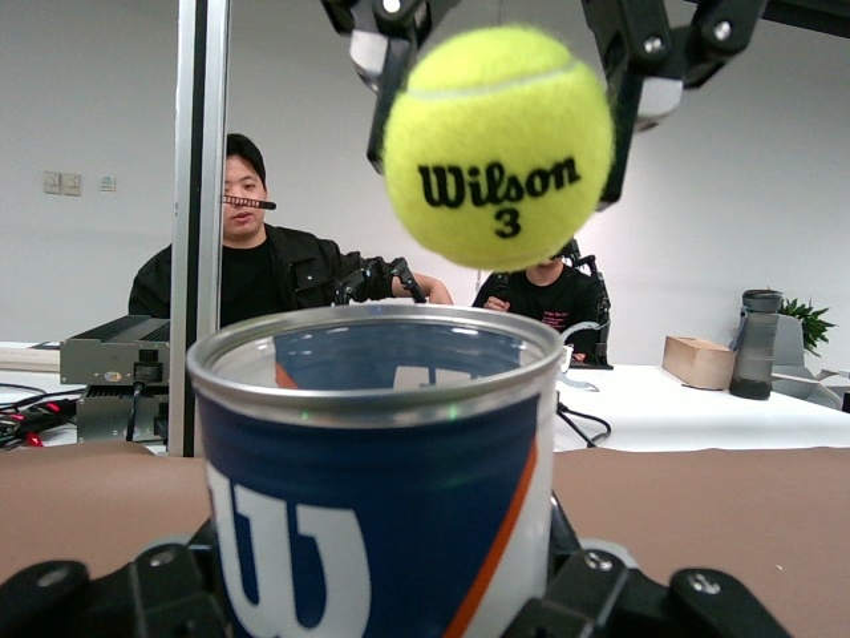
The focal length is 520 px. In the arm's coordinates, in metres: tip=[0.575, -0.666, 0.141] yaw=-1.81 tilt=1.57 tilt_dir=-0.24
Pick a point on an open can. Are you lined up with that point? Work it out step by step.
Open can: at (380, 467)
Spot straight below the gripper: (396, 519)
Gap right in the picture ~ 0.000 m
Gap up in the picture ~ -0.078 m (measured parallel to the ground, though from here the point appears above the landing spot)
Picture right, in the arm's axes = (cos(yaw), sin(yaw)) = (cos(-1.81), sin(-1.81)) = (-0.237, -0.972)
Picture up, in the arm's axes = (-sin(yaw), cos(yaw)) = (0.972, -0.237)
Move = gap right * picture right + gap up * picture up = 0.000 * (-0.237, -0.972) + (-0.078) * (0.972, -0.237) = (-0.076, 0.018) m
Target = tip + move = (0.575, -0.666) + (-0.076, 0.018) = (0.499, -0.648) m
Distance to move = sqrt((-0.076)**2 + 0.018**2) = 0.078 m
Lined up (within 0.02 m)? 0.078 >= 0.02, so no
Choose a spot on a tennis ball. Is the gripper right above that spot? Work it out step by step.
Tennis ball: at (497, 146)
Spot straight below the gripper: (396, 519)
Gap right in the picture ~ 0.021 m
Gap up in the picture ~ -0.012 m (measured parallel to the ground, though from here the point appears above the landing spot)
Picture right, in the arm's axes = (cos(yaw), sin(yaw)) = (cos(-1.81), sin(-1.81)) = (-0.237, -0.972)
Picture up, in the arm's axes = (-sin(yaw), cos(yaw)) = (0.972, -0.237)
Move = gap right * picture right + gap up * picture up = 0.021 * (-0.237, -0.972) + (-0.012) * (0.972, -0.237) = (-0.017, -0.018) m
Target = tip + move = (0.575, -0.666) + (-0.017, -0.018) = (0.558, -0.684) m
Distance to move = sqrt((-0.017)**2 + (-0.018)**2) = 0.025 m
Lined up (within 0.02 m)? 0.025 >= 0.02, so no
